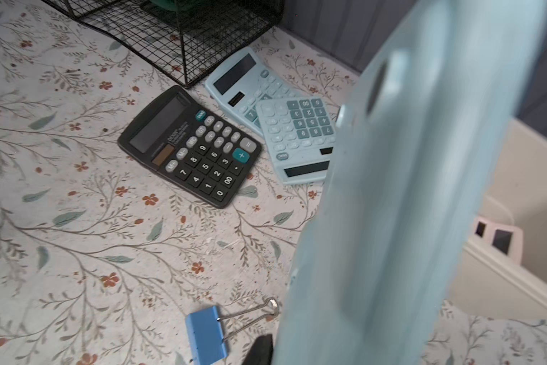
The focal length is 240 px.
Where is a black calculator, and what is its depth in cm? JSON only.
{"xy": [181, 141], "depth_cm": 32.5}
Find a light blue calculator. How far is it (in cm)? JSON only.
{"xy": [241, 83], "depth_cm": 38.7}
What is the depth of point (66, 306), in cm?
24.5
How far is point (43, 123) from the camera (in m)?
0.315
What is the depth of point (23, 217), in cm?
26.7
